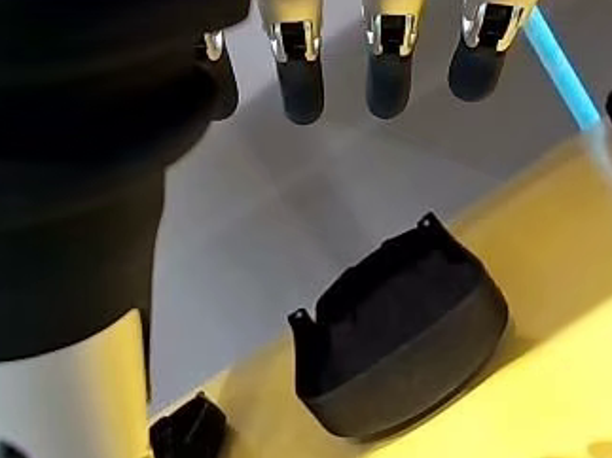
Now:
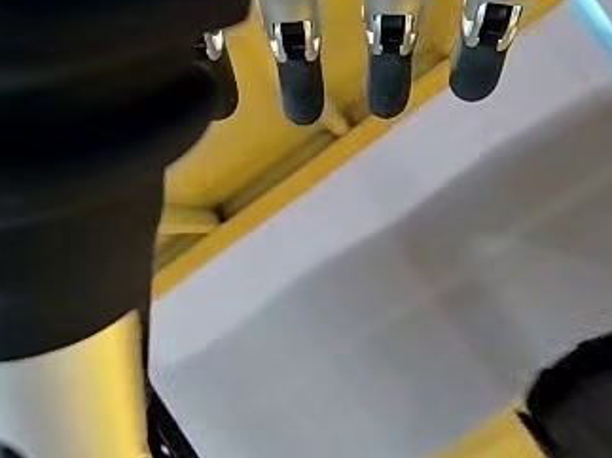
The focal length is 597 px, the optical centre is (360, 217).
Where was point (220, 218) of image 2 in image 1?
hidden
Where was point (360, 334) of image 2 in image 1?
[201, 232]
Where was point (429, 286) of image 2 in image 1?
[273, 183]
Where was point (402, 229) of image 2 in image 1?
[244, 122]
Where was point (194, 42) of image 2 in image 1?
on the gripper
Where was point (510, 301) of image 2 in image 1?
[356, 199]
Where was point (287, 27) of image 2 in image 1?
on the gripper
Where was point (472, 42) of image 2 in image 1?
on the gripper
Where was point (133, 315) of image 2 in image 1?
on the gripper
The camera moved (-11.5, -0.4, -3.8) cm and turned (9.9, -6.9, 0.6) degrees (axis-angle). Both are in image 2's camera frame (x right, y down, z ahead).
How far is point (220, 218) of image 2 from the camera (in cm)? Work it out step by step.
Same point in image 1: hidden, so can't triangulate
Depth by eye ≈ 66.5 cm
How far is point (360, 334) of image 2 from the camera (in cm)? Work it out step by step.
Same point in image 1: (201, 232)
Lens distortion: small
With the camera's turn undone = (201, 232) rotated by (-9.9, 6.9, -0.6) degrees = (275, 336)
Disparity in x = 275 − 360 = -85 px
Pixels from centre = 275 − 360 = -85 px
Depth = (focal length × move right − pixels from centre × move ahead) ÷ disparity = (597 × (-11.5) − (-85) × (-3.8)) ÷ (-85) = (-6865.5 − 323) ÷ (-85) = -7188.5 ÷ (-85) = 84.6 cm
